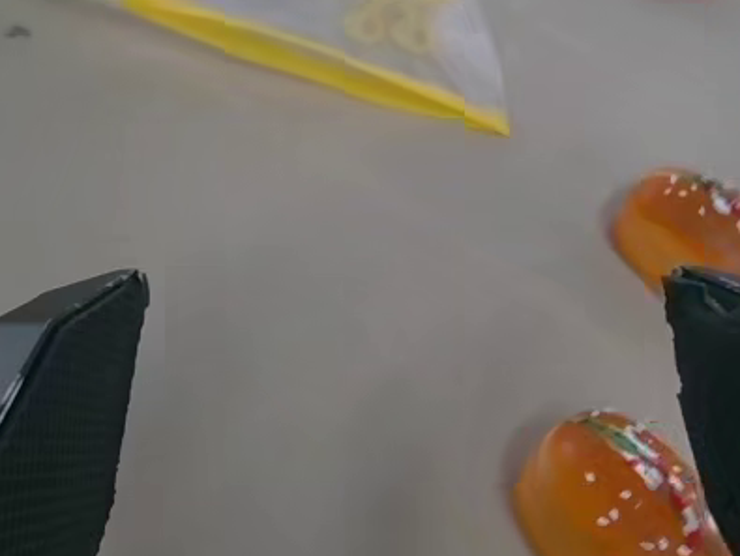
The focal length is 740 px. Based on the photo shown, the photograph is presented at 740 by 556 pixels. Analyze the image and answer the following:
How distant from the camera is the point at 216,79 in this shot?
257mm

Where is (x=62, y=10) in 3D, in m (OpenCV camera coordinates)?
(-0.109, -0.095, 0.247)

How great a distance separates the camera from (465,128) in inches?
11.47

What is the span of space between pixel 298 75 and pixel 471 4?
0.384 ft

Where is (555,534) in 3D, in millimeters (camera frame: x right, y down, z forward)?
(46, 63, 190)

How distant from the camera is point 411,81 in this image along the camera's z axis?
0.297m

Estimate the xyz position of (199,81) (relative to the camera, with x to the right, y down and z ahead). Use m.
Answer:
(-0.060, -0.070, 0.253)

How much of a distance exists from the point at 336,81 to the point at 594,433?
16.1cm

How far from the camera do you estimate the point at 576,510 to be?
7.30 inches

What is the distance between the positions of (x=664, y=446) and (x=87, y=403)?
0.161 meters

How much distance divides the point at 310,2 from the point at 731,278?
9.81 inches

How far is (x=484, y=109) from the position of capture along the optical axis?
0.992 ft

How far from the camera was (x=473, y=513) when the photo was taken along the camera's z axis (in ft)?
0.655

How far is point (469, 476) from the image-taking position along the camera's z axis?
0.206m

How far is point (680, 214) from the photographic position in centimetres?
26.7

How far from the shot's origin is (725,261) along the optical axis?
260mm

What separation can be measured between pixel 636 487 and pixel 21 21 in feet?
0.769
